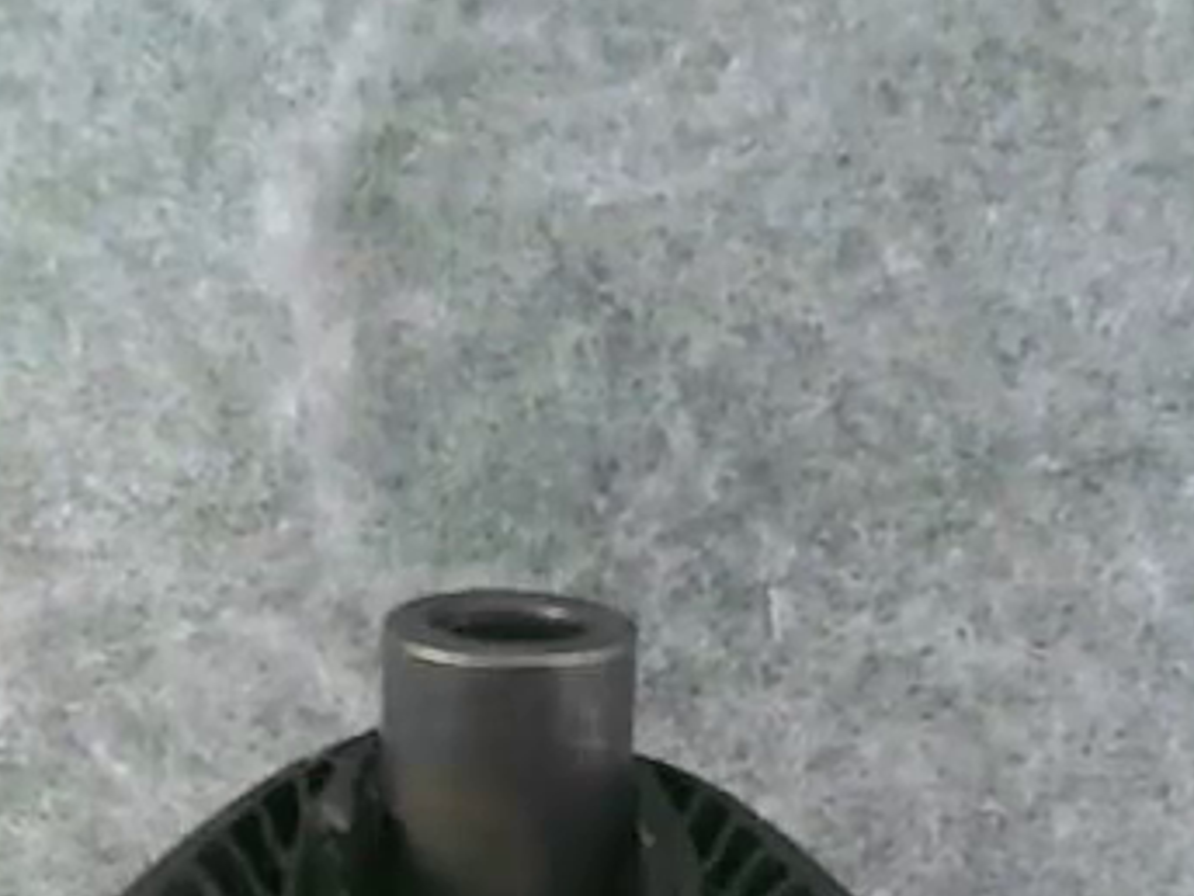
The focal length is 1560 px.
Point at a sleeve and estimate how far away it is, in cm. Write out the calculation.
Position in the image: (508, 755)
Opposite edges: (392, 854), (638, 849)
Apparent span = sqrt((638 - 392)^2 + (854 - 849)^2) = 246 px
True span ≈ 2.0 cm
Depth = focal length * true span / apparent span = 1560 * 2.0 / 246 = 12.7 cm
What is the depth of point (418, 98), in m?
0.15
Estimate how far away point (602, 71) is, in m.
0.15
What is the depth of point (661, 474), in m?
0.16
